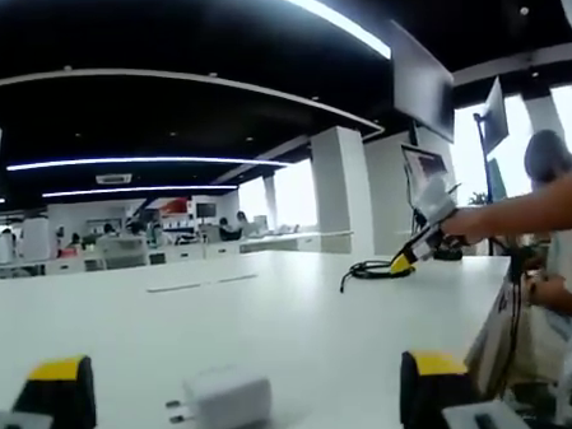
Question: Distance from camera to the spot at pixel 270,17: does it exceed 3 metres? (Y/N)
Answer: N.

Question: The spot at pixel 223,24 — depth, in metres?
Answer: 2.10

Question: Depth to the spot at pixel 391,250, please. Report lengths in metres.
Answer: 4.89

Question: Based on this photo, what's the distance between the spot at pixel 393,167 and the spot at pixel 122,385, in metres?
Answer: 5.41

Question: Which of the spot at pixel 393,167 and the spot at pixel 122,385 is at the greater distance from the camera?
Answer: spot at pixel 393,167

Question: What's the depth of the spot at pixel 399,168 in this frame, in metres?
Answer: 4.85

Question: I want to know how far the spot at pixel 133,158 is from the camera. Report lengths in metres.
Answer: 4.48

